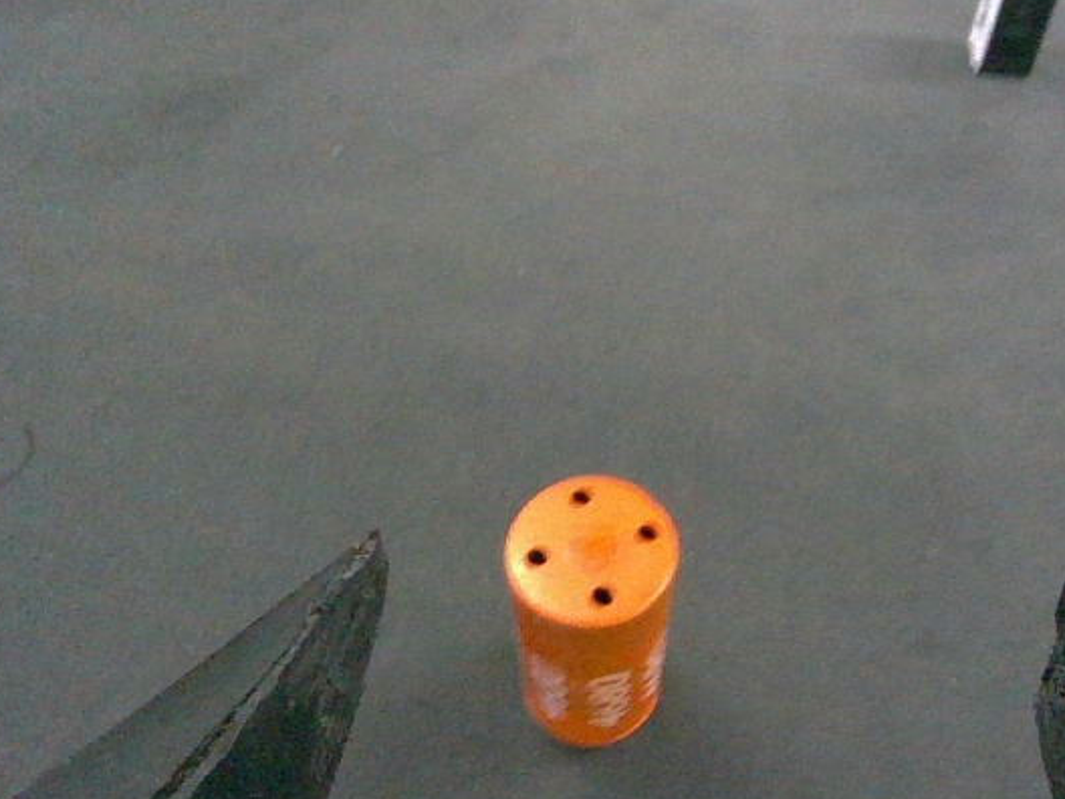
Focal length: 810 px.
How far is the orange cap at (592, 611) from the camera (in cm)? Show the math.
True size ≈ 3.9 cm
Endpoints: (515, 611), (668, 611)
Size in pixels = 668 − 515 = 153 px
Distance = focal length × true size ÷ size in pixels = 810 × 3.9 ÷ 153 = 20.6 cm
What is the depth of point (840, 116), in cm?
59.2
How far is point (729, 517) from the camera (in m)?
0.32
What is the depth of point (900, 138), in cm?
57.0
